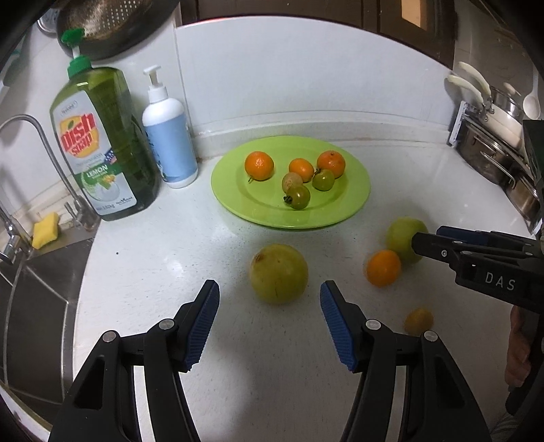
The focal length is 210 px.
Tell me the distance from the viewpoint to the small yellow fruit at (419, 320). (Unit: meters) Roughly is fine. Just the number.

0.13

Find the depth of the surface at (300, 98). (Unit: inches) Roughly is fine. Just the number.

13

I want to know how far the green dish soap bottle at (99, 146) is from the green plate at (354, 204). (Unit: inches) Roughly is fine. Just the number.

13

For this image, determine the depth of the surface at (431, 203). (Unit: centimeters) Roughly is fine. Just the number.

26

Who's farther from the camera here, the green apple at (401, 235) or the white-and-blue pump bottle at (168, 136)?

white-and-blue pump bottle

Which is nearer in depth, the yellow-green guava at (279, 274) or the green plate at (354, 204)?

yellow-green guava

